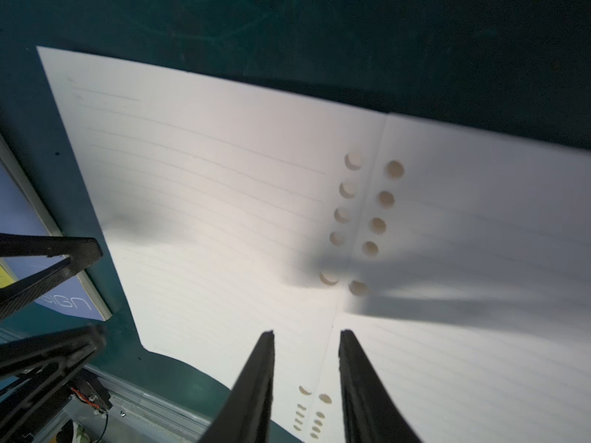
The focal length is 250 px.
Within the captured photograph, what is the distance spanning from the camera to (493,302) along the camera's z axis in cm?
8.5

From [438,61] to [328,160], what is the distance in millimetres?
39

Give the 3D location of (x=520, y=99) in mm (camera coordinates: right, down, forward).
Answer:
(56, -28, 60)

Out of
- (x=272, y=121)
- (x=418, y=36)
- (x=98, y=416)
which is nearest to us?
(x=418, y=36)

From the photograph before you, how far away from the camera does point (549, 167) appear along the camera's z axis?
0.206ft

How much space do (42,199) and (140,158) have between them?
0.126 m

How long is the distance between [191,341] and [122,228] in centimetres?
9.0

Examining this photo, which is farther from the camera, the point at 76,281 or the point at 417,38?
the point at 76,281

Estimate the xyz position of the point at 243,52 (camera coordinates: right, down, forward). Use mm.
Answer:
(-17, -52, 80)

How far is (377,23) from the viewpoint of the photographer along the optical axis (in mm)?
64

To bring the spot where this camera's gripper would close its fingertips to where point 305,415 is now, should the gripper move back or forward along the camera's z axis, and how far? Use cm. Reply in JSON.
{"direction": "forward", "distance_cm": 7.3}

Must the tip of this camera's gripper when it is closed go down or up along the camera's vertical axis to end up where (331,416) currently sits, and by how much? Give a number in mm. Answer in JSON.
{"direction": "down", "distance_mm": 65}

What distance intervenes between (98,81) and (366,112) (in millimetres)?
117

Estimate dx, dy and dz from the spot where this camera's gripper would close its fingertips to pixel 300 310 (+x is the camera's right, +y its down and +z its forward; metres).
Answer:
(0.000, -0.007, 0.028)

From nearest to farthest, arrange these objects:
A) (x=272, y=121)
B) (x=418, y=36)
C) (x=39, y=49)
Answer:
(x=418, y=36) → (x=272, y=121) → (x=39, y=49)

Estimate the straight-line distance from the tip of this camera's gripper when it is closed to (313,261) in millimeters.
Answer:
34

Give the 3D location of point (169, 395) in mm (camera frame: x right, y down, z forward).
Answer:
(-139, 179, 283)

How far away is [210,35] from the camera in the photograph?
0.082 m

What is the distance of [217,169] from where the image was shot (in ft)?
0.345

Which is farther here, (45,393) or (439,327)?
(45,393)

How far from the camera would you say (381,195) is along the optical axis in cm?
8.3

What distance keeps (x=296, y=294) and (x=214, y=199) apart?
0.186ft

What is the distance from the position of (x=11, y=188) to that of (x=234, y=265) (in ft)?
0.599

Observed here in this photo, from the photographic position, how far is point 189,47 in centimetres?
8.7

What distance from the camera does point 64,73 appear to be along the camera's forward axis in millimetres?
115

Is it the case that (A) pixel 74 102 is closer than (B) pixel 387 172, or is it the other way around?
(B) pixel 387 172

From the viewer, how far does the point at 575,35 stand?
2.03 inches
